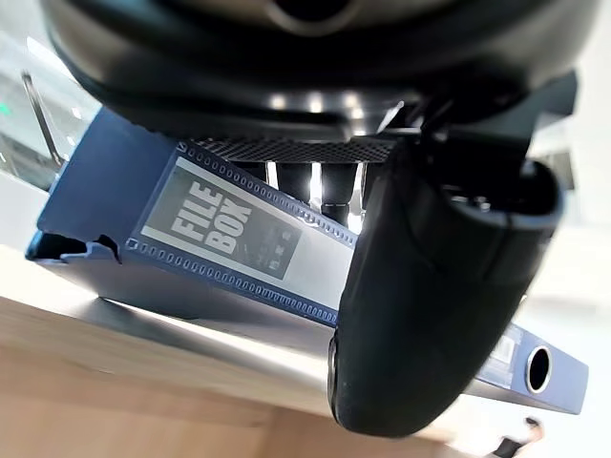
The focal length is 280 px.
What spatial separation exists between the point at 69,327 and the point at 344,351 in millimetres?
108

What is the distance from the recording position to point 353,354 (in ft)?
0.213

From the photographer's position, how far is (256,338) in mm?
125

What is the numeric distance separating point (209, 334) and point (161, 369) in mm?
30

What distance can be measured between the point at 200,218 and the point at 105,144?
2.6cm

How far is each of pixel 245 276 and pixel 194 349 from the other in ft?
0.233

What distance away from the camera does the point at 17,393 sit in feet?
0.447

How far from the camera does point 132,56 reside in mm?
43

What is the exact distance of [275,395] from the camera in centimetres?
17.8

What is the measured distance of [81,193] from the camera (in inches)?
2.56

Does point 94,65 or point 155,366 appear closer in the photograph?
point 94,65

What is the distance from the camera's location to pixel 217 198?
78 millimetres

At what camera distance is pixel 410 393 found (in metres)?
0.062

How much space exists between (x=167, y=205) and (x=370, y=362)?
60 millimetres

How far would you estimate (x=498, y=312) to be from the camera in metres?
0.048

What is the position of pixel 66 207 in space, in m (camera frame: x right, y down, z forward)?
(-0.057, -0.008, 0.065)

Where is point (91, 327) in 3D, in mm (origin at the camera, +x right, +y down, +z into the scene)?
(-85, 32, 107)

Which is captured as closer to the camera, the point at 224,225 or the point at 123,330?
the point at 224,225

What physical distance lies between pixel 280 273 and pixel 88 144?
56mm

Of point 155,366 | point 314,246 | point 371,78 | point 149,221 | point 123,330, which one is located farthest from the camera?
point 155,366

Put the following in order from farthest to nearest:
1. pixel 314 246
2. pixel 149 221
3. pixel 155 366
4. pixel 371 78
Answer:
pixel 155 366, pixel 314 246, pixel 149 221, pixel 371 78

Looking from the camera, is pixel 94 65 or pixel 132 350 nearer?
pixel 94 65

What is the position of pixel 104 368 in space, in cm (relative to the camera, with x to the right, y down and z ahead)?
(-11.1, 6.6, 14.7)
